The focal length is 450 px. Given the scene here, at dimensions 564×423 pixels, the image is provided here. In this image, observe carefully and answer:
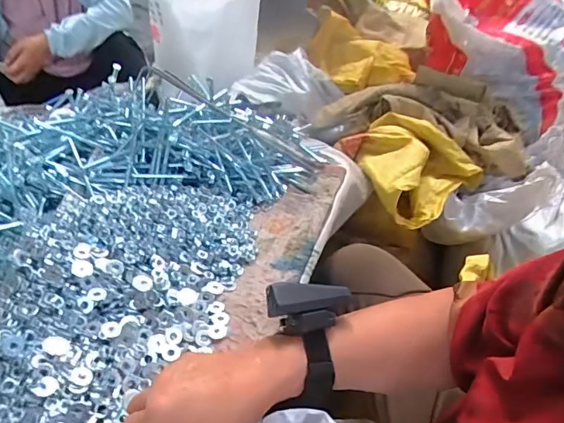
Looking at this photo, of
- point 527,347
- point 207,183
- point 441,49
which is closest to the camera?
point 527,347

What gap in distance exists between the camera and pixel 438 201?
803mm

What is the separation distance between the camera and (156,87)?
0.737 metres

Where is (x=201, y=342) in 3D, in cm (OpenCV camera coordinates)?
(-8.7, 14.0, 48.4)

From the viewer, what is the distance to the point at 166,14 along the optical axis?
1342mm

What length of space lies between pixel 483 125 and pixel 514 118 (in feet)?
0.407

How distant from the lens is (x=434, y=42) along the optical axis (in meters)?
1.021

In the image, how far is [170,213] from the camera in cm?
58.1

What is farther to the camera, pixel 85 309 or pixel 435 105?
pixel 435 105

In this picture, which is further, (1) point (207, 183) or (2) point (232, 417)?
(1) point (207, 183)

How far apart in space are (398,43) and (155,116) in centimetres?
86.8

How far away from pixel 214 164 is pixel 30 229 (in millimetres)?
268

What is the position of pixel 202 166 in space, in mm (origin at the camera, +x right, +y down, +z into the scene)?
(-121, -69, 686)

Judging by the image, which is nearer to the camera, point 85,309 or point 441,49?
point 85,309

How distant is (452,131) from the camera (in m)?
0.899

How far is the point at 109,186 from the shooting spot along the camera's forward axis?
647 millimetres

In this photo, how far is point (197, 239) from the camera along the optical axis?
1.886ft

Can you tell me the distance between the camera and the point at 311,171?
2.395 feet

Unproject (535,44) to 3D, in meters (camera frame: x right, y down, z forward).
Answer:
(0.563, -0.370, 0.998)

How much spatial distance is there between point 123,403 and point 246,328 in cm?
14.0

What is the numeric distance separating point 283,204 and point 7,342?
381 mm

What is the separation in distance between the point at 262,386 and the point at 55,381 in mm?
208

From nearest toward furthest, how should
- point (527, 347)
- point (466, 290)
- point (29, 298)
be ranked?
point (527, 347), point (466, 290), point (29, 298)
